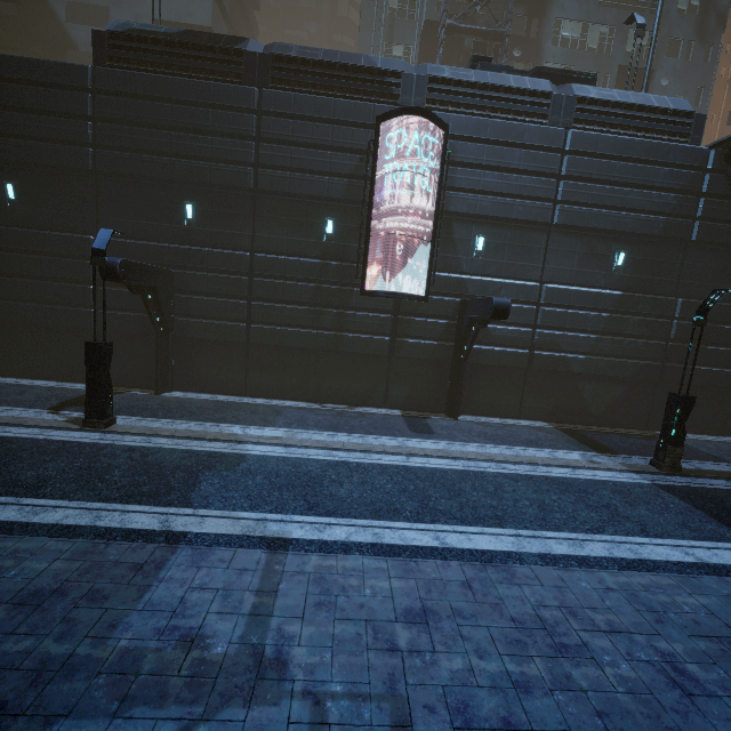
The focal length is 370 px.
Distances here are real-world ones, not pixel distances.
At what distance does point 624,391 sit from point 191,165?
20332 mm

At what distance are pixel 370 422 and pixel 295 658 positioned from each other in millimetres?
9597

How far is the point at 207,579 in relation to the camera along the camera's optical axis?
5.34 metres

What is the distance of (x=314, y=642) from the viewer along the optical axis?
4508mm

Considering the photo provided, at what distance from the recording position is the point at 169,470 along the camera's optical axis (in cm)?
851

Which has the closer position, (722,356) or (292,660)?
(292,660)

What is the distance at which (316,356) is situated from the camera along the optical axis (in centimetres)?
1546

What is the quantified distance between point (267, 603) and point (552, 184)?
55.0 ft

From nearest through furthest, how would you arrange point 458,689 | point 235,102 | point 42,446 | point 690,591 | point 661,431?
1. point 458,689
2. point 690,591
3. point 42,446
4. point 661,431
5. point 235,102

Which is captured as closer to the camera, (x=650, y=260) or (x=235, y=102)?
(x=235, y=102)

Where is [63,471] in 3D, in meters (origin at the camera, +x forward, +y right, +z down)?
(7.99, -6.61, 2.31)

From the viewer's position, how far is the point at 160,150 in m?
13.8

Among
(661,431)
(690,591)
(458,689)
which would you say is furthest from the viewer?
(661,431)

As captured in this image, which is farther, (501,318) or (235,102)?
(235,102)

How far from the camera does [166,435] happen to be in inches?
415

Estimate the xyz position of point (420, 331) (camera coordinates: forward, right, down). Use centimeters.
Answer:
(1529, 232, -141)

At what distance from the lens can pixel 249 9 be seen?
108 feet

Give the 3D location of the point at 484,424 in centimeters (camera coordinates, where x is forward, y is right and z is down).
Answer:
(1495, 488, 241)

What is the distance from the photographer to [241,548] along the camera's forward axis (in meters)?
6.07

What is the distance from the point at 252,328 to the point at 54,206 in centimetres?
879

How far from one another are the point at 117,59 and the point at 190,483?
1628 cm

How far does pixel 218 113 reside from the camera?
13.7 m

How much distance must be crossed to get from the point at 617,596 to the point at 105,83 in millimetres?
20874
